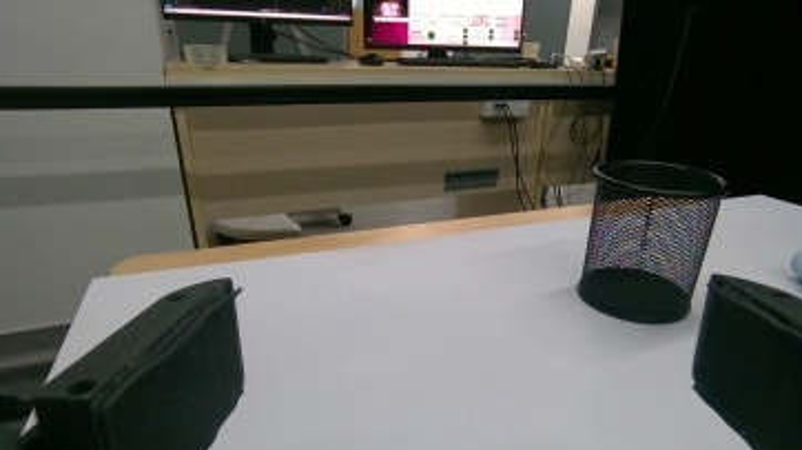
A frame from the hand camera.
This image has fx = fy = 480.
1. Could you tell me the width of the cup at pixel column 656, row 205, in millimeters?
78
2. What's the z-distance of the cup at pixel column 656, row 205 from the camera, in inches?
12.1
